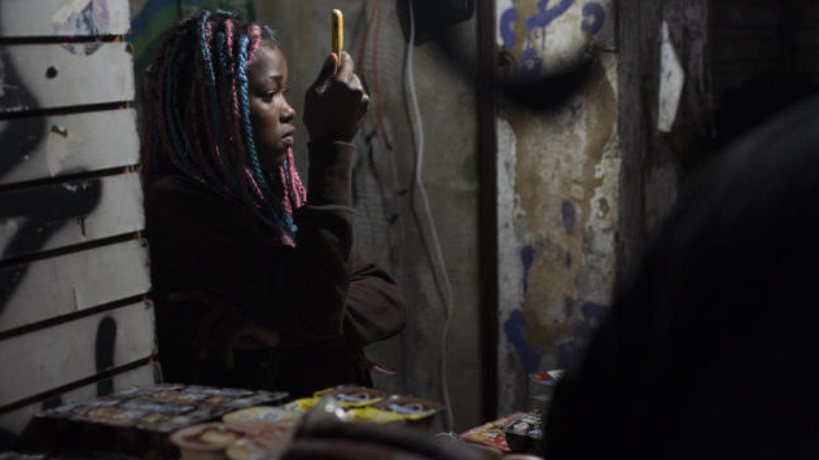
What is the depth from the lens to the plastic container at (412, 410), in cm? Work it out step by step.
Edges: (373, 404), (440, 417)
Actual size across the line of sight ≈ 16.7 cm
Apparent size = √((440 - 373)² + (417 - 404)²) = 68 px
Focal length ≈ 870 px
Depth = focal length × actual size / apparent size = 870 × 16.7 / 68 = 213.7 cm
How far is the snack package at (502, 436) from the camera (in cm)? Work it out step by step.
Edges: (458, 434), (542, 437)
Actual size across the line of sight ≈ 23.8 cm
Apparent size = √((542 - 458)² + (437 - 434)²) = 84 px
Depth = focal length × actual size / apparent size = 870 × 23.8 / 84 = 246.5 cm
